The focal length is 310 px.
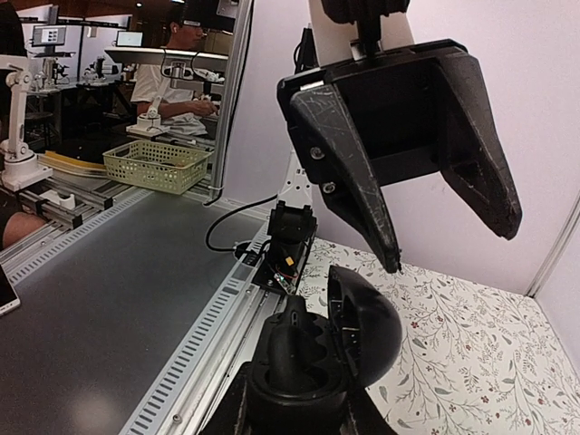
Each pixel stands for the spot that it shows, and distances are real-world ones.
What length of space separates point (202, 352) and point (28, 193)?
663 mm

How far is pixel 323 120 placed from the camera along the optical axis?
0.114 meters

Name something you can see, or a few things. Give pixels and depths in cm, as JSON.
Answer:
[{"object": "open black charging case", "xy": [308, 362], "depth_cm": 6.6}]

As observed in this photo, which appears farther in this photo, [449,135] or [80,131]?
[80,131]

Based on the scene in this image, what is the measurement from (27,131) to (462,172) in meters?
3.619

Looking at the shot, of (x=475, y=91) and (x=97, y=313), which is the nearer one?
(x=475, y=91)

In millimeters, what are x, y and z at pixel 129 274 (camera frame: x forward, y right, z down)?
(513, -300, 107)

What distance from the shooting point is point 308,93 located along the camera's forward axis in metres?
0.122

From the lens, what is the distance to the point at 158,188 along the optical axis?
837 mm

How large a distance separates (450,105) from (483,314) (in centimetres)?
68.9

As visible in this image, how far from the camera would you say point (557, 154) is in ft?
1.949

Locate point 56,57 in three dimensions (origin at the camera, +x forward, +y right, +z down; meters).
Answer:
(2.293, -2.462, -1.664)

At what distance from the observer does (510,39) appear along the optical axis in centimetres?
52.0

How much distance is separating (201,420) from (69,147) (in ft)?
4.480

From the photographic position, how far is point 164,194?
0.824 m

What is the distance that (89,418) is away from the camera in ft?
0.870

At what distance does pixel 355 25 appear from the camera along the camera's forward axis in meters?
0.127
